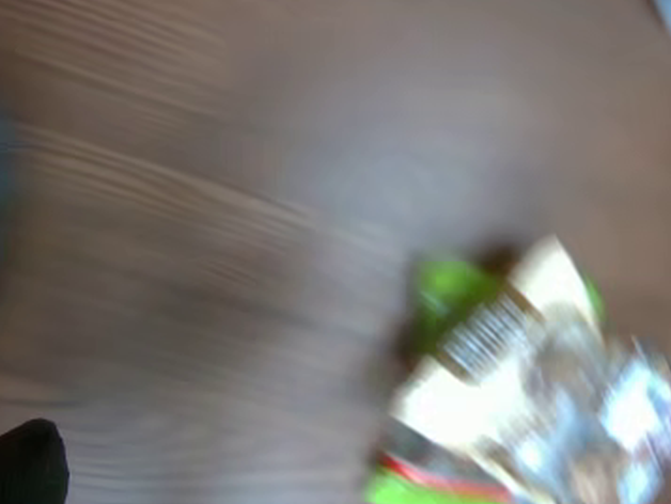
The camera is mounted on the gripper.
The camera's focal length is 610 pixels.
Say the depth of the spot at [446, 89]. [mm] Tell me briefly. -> The depth is 425 mm.
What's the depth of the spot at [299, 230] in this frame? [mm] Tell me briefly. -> Estimated at 423 mm.
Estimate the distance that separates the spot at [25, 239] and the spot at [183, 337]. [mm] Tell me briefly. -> Somewhere around 118 mm.
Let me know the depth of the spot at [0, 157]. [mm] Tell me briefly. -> It's 400 mm away.
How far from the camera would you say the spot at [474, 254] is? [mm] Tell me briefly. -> The camera is 436 mm from the spot at [474, 254].
